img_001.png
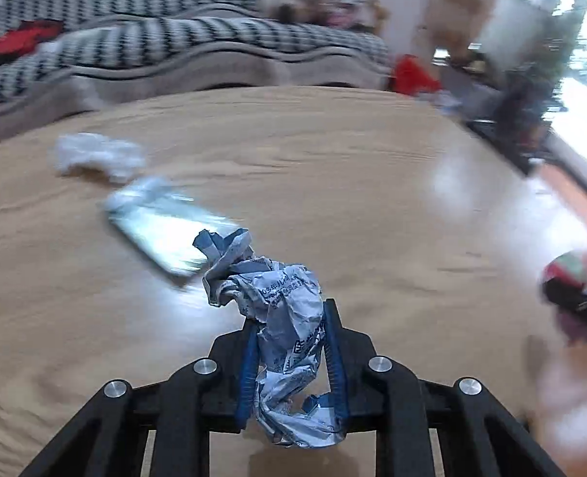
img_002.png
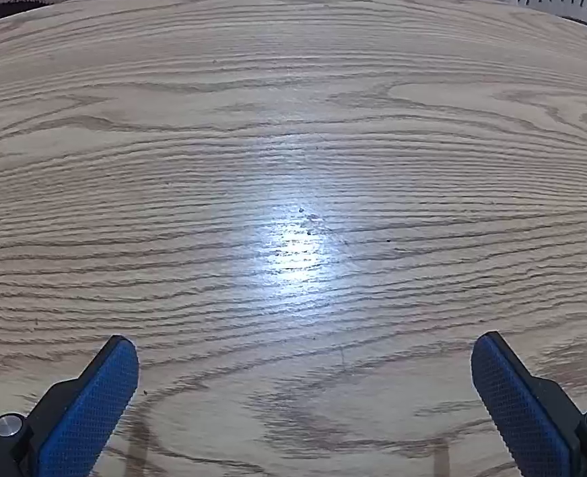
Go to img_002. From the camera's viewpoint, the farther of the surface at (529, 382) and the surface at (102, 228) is the surface at (102, 228).
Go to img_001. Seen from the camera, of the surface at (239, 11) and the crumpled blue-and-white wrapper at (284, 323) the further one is the surface at (239, 11).
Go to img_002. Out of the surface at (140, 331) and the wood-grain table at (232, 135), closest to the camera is the surface at (140, 331).
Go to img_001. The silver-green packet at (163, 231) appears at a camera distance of 205 millimeters.
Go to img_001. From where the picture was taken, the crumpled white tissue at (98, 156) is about 240 millimeters away.
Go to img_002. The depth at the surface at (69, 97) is 229 millimeters.
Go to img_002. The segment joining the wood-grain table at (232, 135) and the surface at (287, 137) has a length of 29 millimeters.
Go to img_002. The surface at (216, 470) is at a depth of 122 millimeters.
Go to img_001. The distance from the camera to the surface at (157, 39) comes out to 609 millimeters.
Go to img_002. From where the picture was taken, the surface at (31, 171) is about 192 millimeters away.
